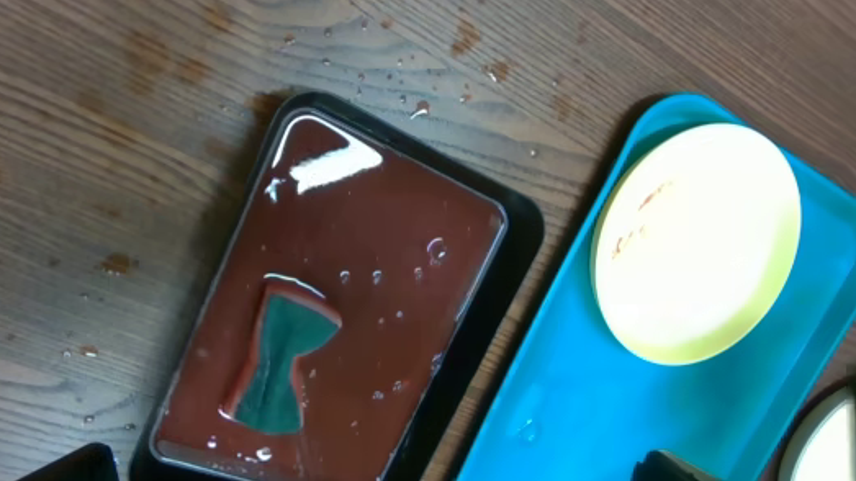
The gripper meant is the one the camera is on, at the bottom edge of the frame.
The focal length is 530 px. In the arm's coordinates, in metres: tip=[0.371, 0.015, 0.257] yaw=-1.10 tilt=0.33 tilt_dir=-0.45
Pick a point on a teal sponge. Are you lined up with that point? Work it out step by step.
Teal sponge: pixel (280, 367)
Spot straight below the gripper: (267, 237)
Gap right in the picture ≈ 0.006 m
Gap up in the picture ≈ -0.090 m
Picture right, in the arm's axes = (cos(yaw), sin(yaw)) = (cos(-1.10), sin(-1.10)) = (0.454, -0.891)
Picture up, in the arm's axes = (-sin(yaw), cos(yaw)) = (0.891, 0.454)
Move = gap right · picture right + gap up · picture up = 0.006 · (0.454, -0.891) + (-0.090) · (0.891, 0.454) = (-0.077, -0.046) m
New position = tip + move = (0.371, 0.015) + (-0.077, -0.046) = (0.294, -0.031) m
Length of the move = √((-0.077)² + (-0.046)²) = 0.090 m
Lined up (within 0.02 m)? 0.090 ≥ 0.02, so no
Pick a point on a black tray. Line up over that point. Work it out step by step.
Black tray: pixel (506, 285)
Spot straight below the gripper: (267, 237)
Gap right in the picture ≈ 0.164 m
Gap up in the picture ≈ -0.037 m
Picture right, in the arm's axes = (cos(yaw), sin(yaw)) = (cos(-1.10), sin(-1.10)) = (0.454, -0.891)
Picture up, in the arm's axes = (-sin(yaw), cos(yaw)) = (0.891, 0.454)
Move = gap right · picture right + gap up · picture up = 0.164 · (0.454, -0.891) + (-0.037) · (0.891, 0.454) = (0.041, -0.163) m
New position = tip + move = (0.371, 0.015) + (0.041, -0.163) = (0.412, -0.148) m
Length of the move = √(0.041² + (-0.163)²) = 0.168 m
Lined up already (within 0.02 m)? 0.168 ≥ 0.02, so no
